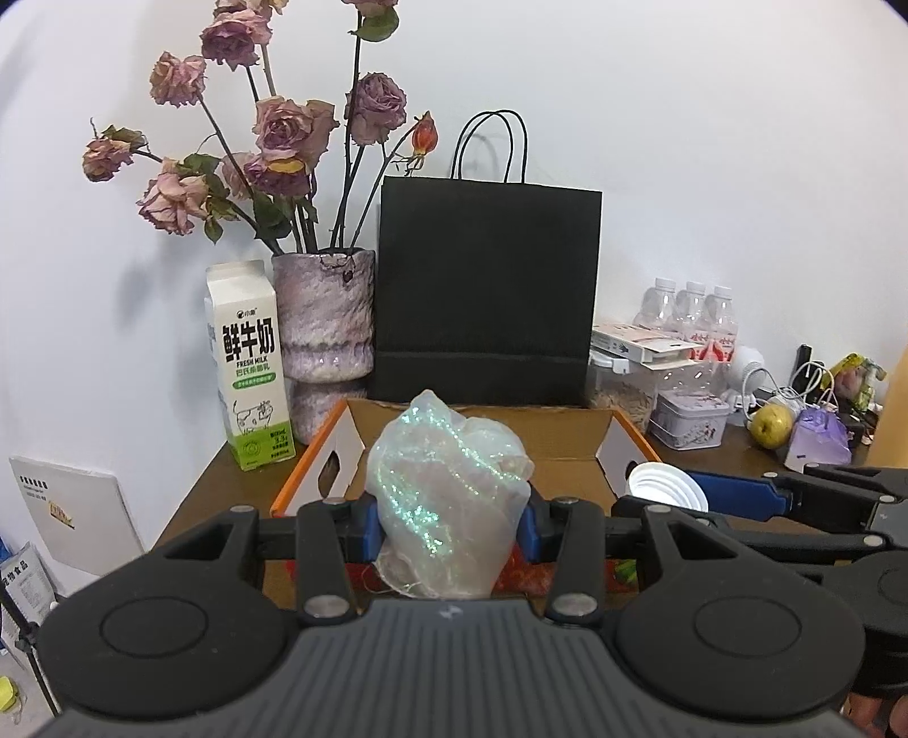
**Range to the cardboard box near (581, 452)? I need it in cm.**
49.9

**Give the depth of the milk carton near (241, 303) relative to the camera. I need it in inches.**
15.6

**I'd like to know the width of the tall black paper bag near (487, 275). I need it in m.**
0.248

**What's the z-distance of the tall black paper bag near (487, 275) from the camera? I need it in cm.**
46.1

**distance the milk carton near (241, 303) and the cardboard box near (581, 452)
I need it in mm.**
426

